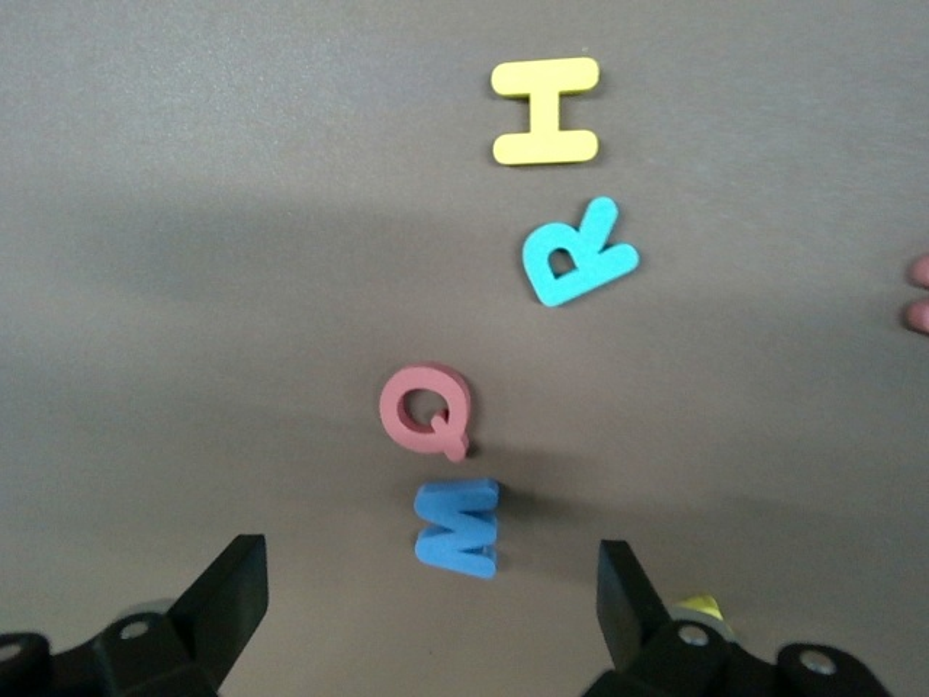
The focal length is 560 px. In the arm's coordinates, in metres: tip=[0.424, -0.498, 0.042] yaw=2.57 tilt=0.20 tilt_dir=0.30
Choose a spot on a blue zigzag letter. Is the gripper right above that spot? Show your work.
Blue zigzag letter: pixel (459, 540)
Spot straight below the gripper: (455, 495)
Error right in the picture ≈ 0.001 m
Error up in the picture ≈ -0.018 m
Picture right, in the arm's axes = (cos(yaw), sin(yaw)) = (cos(2.57), sin(2.57)) = (-0.841, 0.541)
Picture up, in the arm's axes = (-sin(yaw), cos(yaw)) = (-0.541, -0.841)
Move = error right × picture right + error up × picture up = 0.001 × (-0.841, 0.541) + (-0.018) × (-0.541, -0.841) = (0.009, 0.016) m
New position = tip + move = (0.424, -0.498) + (0.009, 0.016) = (0.433, -0.482) m
Length of the move = √(0.009² + 0.016²) = 0.018 m
Lined up (within 0.02 m)? 0.018 < 0.02, so yes
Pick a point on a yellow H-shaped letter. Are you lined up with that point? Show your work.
Yellow H-shaped letter: pixel (540, 80)
Spot straight below the gripper: (455, 495)
Error right in the picture ≈ 0.030 m
Error up in the picture ≈ 0.138 m
Picture right, in the arm's axes = (cos(yaw), sin(yaw)) = (cos(2.57), sin(2.57)) = (-0.841, 0.541)
Picture up, in the arm's axes = (-sin(yaw), cos(yaw)) = (-0.541, -0.841)
Move = error right × picture right + error up × picture up = 0.030 × (-0.841, 0.541) + 0.138 × (-0.541, -0.841) = (-0.100, -0.100) m
New position = tip + move = (0.424, -0.498) + (-0.100, -0.100) = (0.324, -0.598) m
Length of the move = √((-0.100)² + (-0.100)²) = 0.141 m
Lined up (within 0.02 m)? 0.141 ≥ 0.02, so no
